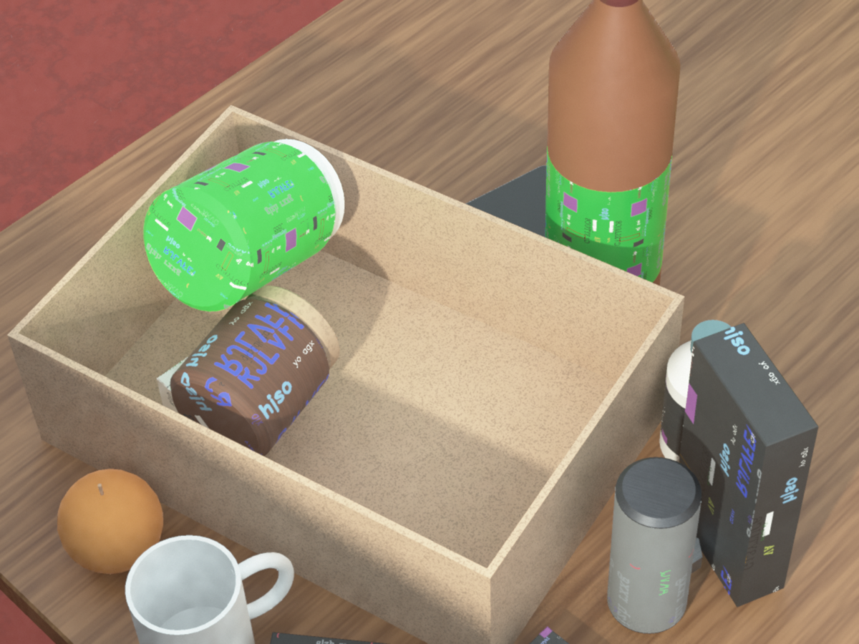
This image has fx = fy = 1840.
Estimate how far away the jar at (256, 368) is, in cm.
125.7
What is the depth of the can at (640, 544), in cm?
113.1
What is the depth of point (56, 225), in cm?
147.7
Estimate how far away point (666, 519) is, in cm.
111.8
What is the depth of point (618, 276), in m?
1.26
